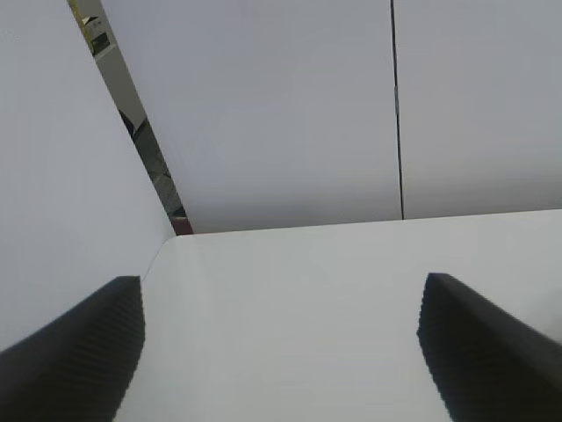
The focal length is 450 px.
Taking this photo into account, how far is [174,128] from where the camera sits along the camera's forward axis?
2.363 ft

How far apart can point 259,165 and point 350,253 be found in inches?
8.51

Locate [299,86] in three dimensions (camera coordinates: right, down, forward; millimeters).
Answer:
(18, -164, 660)

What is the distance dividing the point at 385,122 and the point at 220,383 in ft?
1.406

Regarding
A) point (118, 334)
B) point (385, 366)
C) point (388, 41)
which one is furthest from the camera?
point (388, 41)

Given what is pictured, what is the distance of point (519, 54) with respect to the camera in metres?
0.613

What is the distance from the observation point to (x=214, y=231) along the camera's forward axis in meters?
0.844

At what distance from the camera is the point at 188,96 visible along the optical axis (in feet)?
2.241

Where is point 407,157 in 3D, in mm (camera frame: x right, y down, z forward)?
(192, -66, 720)

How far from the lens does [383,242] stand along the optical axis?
65.5 cm

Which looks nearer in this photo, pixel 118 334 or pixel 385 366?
pixel 118 334

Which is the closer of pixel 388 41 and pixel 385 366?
pixel 385 366

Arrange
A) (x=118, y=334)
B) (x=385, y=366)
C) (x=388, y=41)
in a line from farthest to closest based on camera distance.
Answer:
(x=388, y=41), (x=385, y=366), (x=118, y=334)

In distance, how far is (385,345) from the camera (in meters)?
0.518

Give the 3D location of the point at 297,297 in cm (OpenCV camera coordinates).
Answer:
(1.4, 13.0, 60.1)

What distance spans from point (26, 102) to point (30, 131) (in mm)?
31

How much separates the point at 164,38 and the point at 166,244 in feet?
1.053

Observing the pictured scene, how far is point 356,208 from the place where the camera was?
2.579 ft

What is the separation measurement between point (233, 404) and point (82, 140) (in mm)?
374

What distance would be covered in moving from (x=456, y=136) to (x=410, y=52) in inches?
6.15

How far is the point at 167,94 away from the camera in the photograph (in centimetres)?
68.4

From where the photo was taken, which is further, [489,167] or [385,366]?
[489,167]

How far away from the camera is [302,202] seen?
0.789 metres
